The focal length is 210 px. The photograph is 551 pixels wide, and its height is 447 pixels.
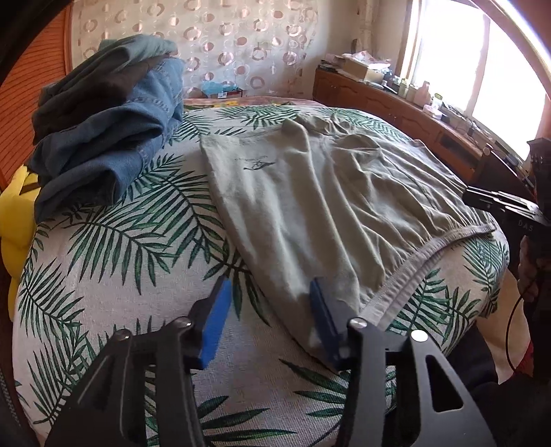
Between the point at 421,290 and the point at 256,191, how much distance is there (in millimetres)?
163

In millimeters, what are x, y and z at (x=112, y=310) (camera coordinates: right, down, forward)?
(-106, 52, 107)

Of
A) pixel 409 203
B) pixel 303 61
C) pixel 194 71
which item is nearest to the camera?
pixel 409 203

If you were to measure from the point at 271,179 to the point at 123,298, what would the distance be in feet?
0.527

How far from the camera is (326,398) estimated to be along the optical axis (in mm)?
88

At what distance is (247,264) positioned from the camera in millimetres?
142

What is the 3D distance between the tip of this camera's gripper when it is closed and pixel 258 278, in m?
0.010

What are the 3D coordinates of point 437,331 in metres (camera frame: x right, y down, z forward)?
(0.127, 0.076, 0.113)

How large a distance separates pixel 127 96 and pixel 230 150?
0.434ft

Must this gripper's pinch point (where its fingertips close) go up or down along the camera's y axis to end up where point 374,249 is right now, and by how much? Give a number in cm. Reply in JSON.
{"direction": "up", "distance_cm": 2.1}

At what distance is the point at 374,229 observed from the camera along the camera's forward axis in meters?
0.169

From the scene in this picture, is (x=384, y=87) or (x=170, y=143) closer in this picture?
(x=170, y=143)

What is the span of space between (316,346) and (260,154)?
20.2cm

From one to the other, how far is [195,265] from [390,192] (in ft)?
0.667

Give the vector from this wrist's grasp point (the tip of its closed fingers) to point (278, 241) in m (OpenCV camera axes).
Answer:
(0.005, -0.029, 0.013)

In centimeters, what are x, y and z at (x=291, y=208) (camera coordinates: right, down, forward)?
(1.7, -1.9, 17.0)

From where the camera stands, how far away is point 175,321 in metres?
0.077

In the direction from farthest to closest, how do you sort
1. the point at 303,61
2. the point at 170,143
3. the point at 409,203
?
the point at 303,61, the point at 170,143, the point at 409,203

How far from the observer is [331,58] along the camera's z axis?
60.18 inches

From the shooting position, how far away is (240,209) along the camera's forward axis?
164mm

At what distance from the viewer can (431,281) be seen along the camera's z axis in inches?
5.67

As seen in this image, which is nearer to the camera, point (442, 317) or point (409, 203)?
point (442, 317)

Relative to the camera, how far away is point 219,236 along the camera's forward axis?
158mm

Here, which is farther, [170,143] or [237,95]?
[237,95]

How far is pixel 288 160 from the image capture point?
0.220 m

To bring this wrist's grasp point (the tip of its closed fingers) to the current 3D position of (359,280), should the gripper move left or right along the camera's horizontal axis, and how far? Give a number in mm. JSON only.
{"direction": "right", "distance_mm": 61}

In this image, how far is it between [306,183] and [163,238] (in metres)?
0.132
